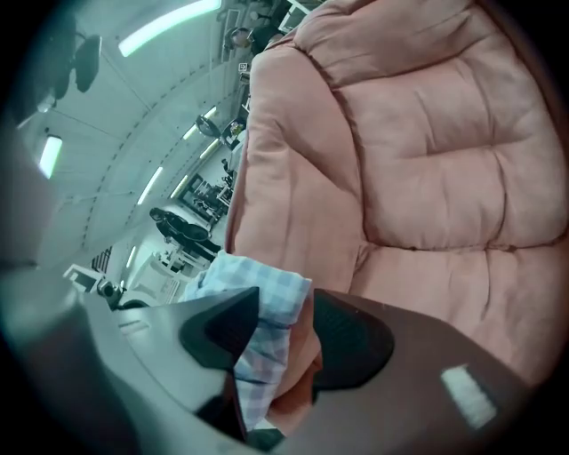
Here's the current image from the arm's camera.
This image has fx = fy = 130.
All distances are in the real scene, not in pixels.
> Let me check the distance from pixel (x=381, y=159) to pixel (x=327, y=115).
The distance of pixel (x=381, y=159) from pixel (x=327, y=115) is about 11.7 cm.
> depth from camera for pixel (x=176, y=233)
Along the camera's viewing axis, pixel (x=176, y=233) is 201.8 cm out.
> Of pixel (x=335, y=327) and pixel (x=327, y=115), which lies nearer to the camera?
Between pixel (x=335, y=327) and pixel (x=327, y=115), the one that comes first in depth is pixel (x=335, y=327).
